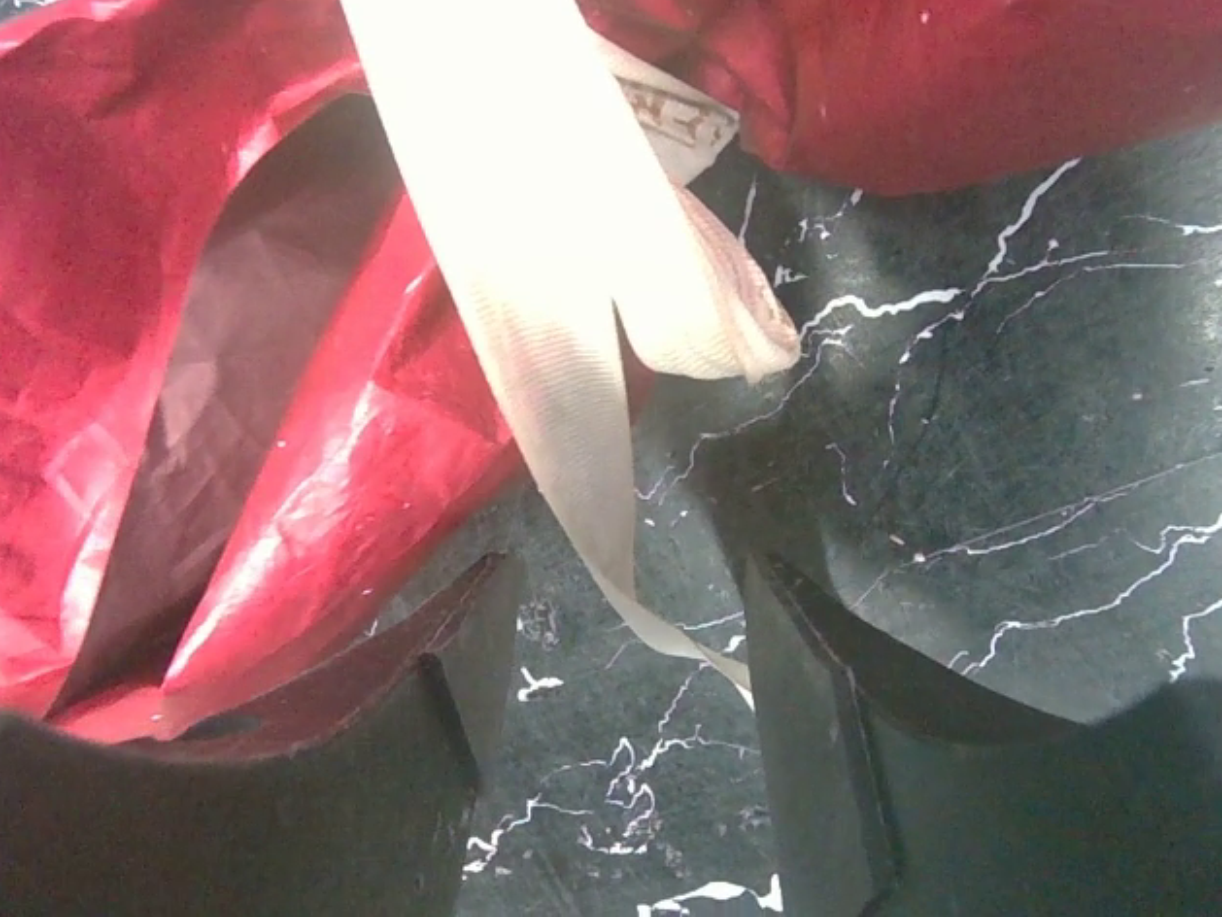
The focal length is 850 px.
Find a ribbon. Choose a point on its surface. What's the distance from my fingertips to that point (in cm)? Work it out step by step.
Where the fingertips would meet: at (596, 559), depth: about 14.9 cm
Ribbon: at (541, 276), depth: about 11.1 cm
Forward = object depth - fingertip depth = 11.1 - 14.9 = -3.8 cm
Right of the fingertips: about -0.5 cm
Down from the fingertips: about -4.2 cm
Straight-line distance = sqrt(forward^2 + right^2 + down^2) = sqrt((-3.8)^2 + (-0.5)^2 + (-4.2)^2) = 5.7 cm
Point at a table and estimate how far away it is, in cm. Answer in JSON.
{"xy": [1137, 373], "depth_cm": 14.0}
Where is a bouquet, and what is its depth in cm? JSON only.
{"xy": [68, 356], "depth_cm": 14.5}
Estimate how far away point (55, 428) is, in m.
0.15
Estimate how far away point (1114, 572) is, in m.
0.15
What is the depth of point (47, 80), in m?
0.12
